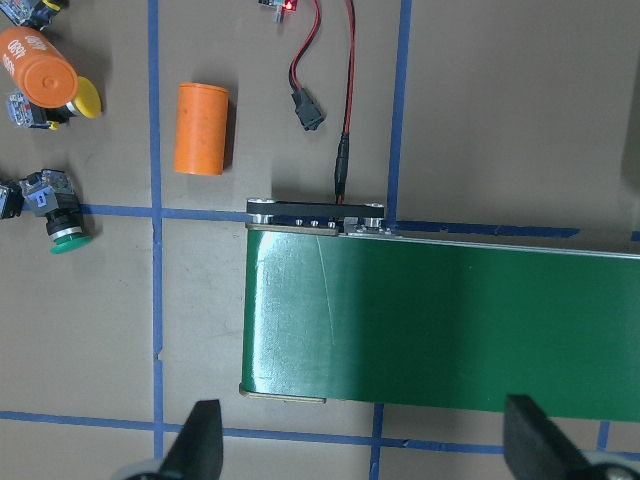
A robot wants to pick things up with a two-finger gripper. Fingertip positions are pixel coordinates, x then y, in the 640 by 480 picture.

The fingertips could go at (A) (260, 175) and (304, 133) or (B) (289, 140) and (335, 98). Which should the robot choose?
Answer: B

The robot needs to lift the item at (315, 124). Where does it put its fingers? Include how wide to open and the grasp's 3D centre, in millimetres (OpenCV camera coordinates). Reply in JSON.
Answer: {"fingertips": [[287, 120], [324, 97]], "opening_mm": 42, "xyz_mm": [-16, -129, 451]}

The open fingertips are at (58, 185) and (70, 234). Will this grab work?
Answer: No

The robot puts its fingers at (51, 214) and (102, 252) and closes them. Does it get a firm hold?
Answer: No

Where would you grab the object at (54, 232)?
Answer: [[44, 220], [85, 199]]

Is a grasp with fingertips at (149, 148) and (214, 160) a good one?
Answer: No

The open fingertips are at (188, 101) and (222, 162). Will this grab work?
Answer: No

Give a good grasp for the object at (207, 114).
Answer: [[172, 128], [238, 135]]

